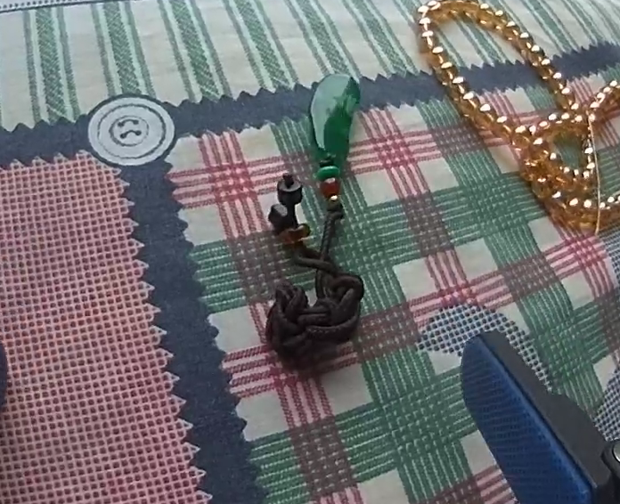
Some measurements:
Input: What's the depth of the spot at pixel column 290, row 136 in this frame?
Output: ~6.0in.
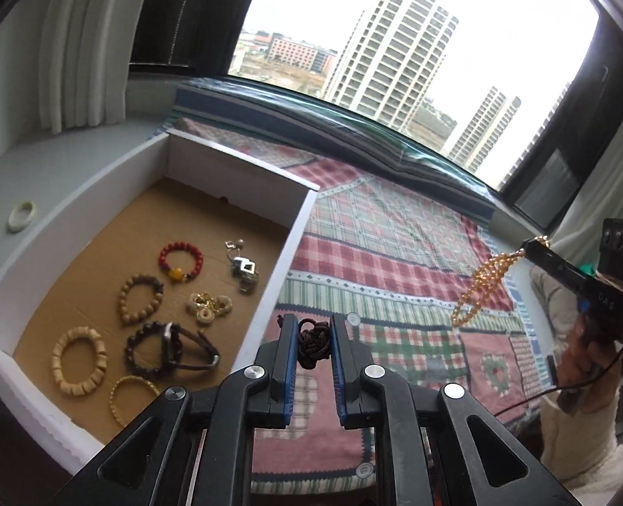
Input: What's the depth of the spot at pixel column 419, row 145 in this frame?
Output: ~32.5in.
